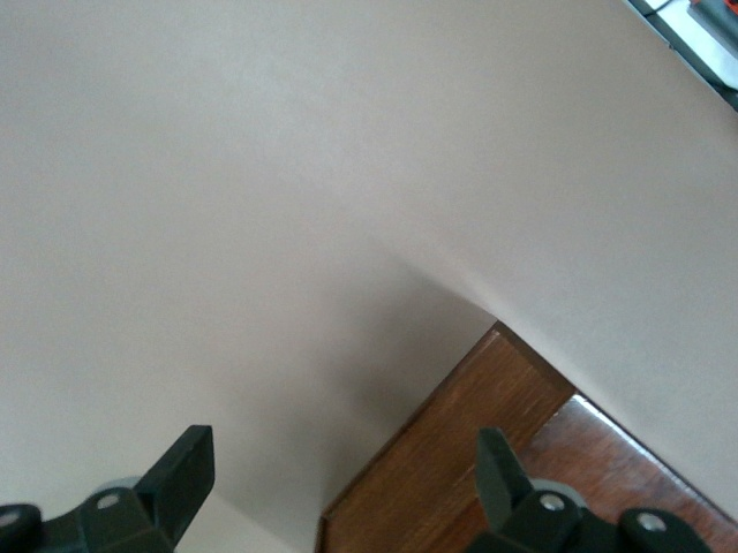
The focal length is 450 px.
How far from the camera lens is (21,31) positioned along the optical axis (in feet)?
1.60

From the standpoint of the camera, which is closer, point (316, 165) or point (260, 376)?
point (316, 165)

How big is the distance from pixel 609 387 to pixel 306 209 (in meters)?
0.44

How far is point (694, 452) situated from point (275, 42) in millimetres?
725

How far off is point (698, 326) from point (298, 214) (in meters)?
0.51

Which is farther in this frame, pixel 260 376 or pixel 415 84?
pixel 260 376

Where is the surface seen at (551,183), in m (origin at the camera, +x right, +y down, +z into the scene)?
(0.210, -0.115, 0.521)

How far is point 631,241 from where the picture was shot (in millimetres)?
533

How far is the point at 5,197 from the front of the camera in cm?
51.7

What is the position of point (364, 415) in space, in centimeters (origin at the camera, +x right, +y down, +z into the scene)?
(-1.0, 17.0, 56.6)

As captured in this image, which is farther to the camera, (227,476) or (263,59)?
(227,476)

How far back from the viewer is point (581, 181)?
0.52 meters

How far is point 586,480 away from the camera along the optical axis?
348 mm

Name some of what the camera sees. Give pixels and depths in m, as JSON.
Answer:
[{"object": "box", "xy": [432, 461], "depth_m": 0.446}]

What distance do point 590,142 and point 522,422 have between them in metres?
0.34

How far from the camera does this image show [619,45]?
49.8cm

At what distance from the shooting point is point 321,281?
0.54 metres

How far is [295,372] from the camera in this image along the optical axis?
556mm
